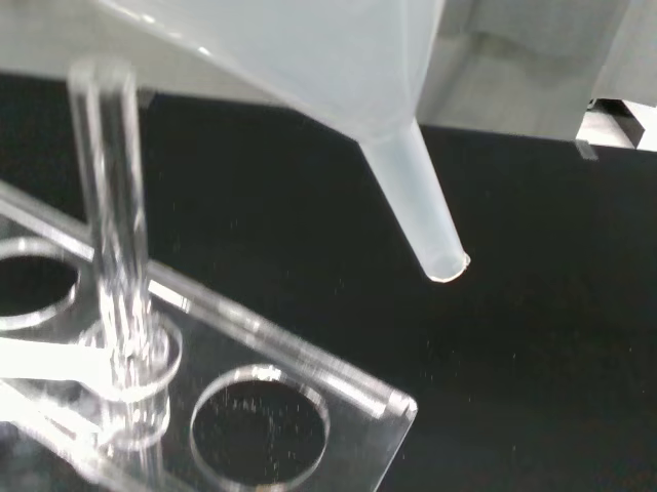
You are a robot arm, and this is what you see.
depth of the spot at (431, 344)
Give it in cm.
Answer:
50 centimeters
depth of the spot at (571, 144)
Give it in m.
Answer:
0.80 meters
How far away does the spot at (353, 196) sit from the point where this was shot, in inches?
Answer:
26 inches
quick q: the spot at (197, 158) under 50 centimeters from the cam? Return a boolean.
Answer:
False
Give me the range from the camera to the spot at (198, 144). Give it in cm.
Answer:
69 centimeters
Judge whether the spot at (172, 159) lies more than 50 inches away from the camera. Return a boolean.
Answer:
False
